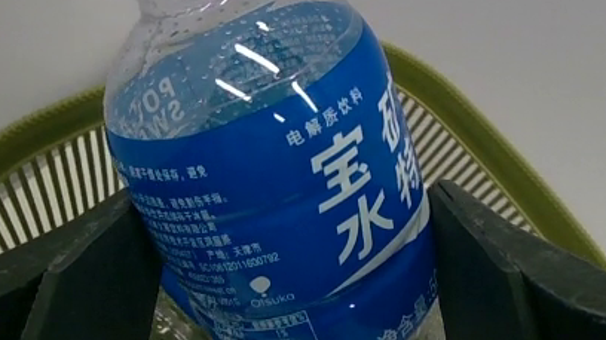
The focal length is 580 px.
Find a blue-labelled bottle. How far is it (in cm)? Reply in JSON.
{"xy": [262, 143], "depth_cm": 10.0}
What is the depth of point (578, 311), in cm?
6.6
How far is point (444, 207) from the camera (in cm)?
12.8
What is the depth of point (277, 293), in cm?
11.3
